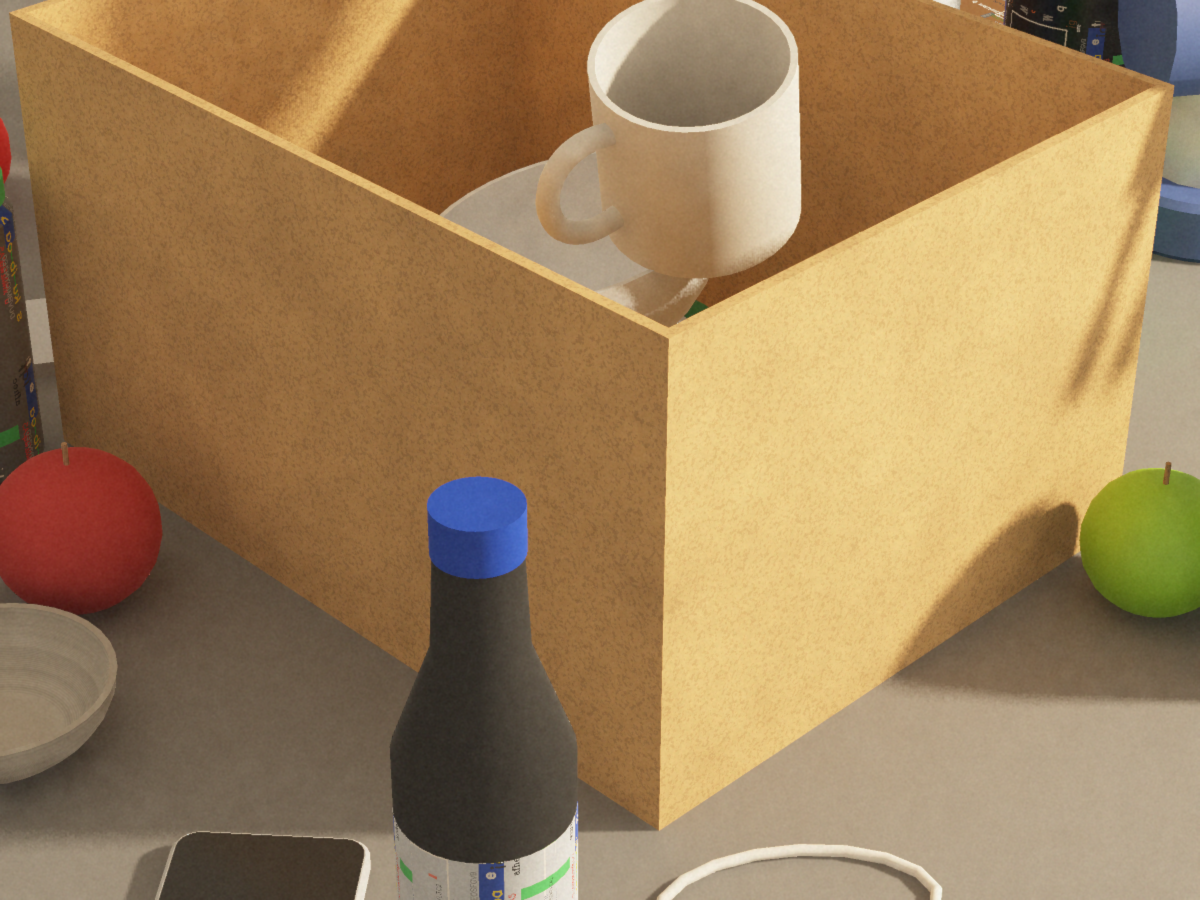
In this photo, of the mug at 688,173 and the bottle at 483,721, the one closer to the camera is the bottle.
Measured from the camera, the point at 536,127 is 1353 mm away.
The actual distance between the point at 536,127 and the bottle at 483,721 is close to 622 mm.
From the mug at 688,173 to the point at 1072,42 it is 483 mm.
